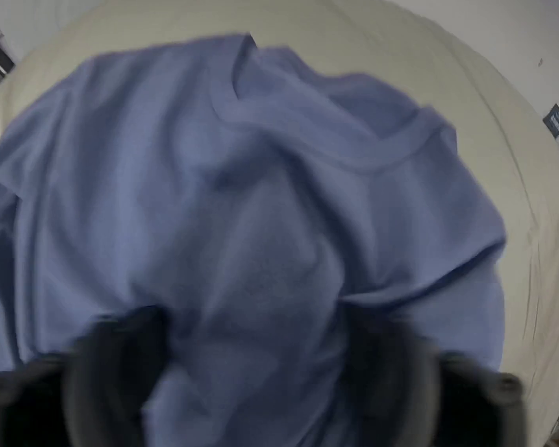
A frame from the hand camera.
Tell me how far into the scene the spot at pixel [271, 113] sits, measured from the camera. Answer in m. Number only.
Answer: 0.152
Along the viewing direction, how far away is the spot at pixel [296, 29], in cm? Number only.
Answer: 17.4
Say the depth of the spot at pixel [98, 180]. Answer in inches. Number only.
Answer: 5.2
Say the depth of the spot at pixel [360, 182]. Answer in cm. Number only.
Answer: 15.3
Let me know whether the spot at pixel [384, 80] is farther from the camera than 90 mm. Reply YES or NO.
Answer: YES
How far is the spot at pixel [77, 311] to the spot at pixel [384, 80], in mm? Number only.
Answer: 309
